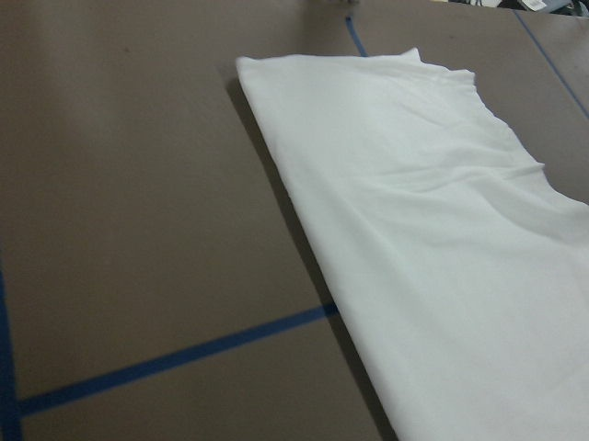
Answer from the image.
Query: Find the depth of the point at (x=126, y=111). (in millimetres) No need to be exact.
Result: approx. 356 mm
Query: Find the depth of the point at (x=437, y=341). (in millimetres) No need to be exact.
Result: approx. 366 mm
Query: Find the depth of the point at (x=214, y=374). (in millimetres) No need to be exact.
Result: approx. 287 mm
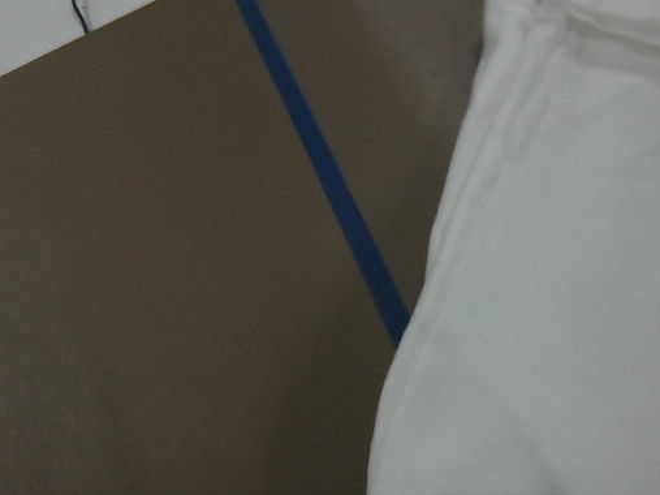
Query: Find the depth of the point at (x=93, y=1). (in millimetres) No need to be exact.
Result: approx. 526 mm
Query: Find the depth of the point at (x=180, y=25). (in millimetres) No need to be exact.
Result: approx. 327 mm
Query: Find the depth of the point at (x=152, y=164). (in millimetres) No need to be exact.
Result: approx. 291 mm
